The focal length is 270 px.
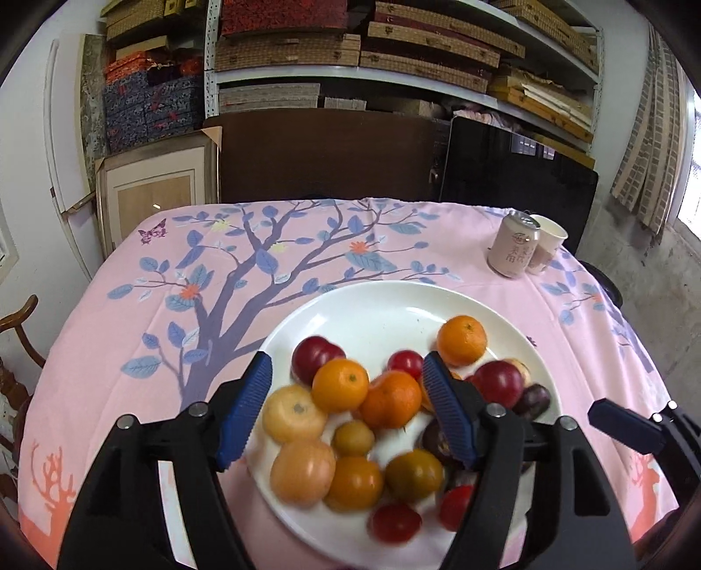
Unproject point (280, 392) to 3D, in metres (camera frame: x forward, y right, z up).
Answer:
(0.163, -0.043, -0.067)

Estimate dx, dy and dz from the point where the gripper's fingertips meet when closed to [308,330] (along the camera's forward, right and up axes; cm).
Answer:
(10.0, -3.3, -0.1)

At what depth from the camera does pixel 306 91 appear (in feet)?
2.666

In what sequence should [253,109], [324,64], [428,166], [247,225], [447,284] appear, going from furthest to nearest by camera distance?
[428,166]
[253,109]
[324,64]
[247,225]
[447,284]

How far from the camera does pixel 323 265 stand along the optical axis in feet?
1.110

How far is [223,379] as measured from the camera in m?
0.205

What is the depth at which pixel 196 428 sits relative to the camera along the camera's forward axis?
0.063m

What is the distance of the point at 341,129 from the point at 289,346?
2.984 feet

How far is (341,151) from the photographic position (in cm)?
91.4

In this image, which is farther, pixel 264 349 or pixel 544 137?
pixel 544 137

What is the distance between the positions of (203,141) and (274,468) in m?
1.047

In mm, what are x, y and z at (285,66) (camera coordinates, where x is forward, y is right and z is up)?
(705, -218, 796)

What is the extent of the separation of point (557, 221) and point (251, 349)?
146.4cm

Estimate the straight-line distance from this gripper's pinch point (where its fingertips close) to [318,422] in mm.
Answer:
62

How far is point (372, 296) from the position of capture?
26.5cm

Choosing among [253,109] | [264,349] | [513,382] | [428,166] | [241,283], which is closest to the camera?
[513,382]

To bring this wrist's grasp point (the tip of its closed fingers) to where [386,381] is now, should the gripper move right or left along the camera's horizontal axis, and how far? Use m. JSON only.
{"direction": "right", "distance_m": 0.027}

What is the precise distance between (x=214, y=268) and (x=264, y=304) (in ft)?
0.317

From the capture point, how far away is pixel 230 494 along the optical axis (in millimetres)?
135

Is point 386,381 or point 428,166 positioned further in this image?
point 428,166

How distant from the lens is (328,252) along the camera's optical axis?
360 millimetres

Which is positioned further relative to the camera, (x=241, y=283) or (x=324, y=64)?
(x=324, y=64)

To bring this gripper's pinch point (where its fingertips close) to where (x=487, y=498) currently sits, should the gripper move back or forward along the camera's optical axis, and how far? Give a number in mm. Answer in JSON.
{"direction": "back", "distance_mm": 90}

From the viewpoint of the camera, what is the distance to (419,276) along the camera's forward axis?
332 mm

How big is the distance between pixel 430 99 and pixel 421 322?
3.582 ft

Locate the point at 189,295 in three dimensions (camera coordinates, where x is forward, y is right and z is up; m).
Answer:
(0.275, -0.182, -0.007)

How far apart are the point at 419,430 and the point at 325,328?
121 millimetres
